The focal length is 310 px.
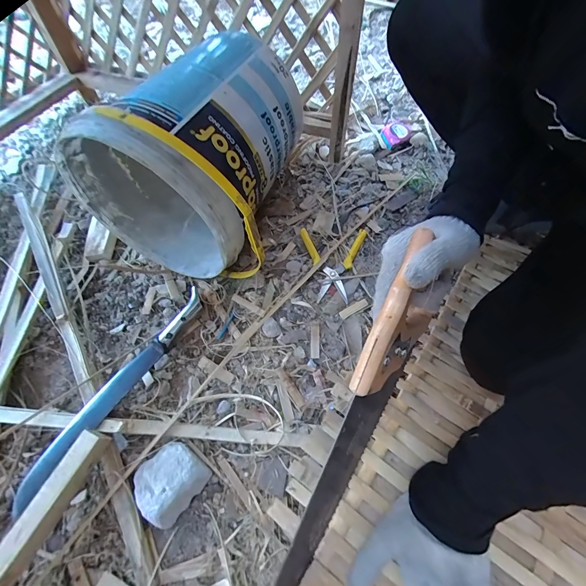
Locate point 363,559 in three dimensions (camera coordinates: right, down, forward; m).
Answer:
(0.074, 0.280, 0.328)

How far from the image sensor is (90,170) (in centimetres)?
53.3

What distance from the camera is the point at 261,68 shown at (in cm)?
55.5

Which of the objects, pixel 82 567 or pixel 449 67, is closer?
pixel 82 567

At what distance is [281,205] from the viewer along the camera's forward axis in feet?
2.340

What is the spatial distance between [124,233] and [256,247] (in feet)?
1.048

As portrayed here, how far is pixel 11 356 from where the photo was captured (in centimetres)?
52.4

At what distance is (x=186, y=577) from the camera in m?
0.409

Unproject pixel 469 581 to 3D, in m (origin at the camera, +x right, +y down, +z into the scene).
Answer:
(0.171, 0.279, 0.303)

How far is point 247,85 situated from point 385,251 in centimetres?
39.1

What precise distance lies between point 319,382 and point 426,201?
1.560 ft

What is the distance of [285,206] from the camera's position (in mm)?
712

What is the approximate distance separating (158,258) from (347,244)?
395 millimetres

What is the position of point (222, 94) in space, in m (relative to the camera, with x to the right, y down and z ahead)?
(-0.107, -0.300, 0.473)

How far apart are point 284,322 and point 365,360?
0.965 feet

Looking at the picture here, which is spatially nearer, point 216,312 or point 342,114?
point 216,312

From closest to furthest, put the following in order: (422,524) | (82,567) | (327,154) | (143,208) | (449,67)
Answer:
(422,524) → (82,567) → (449,67) → (143,208) → (327,154)

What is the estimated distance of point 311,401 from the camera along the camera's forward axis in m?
0.507

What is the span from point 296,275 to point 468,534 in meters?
0.446

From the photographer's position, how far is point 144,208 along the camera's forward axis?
64.9cm

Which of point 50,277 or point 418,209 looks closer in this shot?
point 50,277

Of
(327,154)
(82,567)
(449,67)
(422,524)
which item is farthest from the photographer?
(327,154)

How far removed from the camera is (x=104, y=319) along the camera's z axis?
60.5 cm
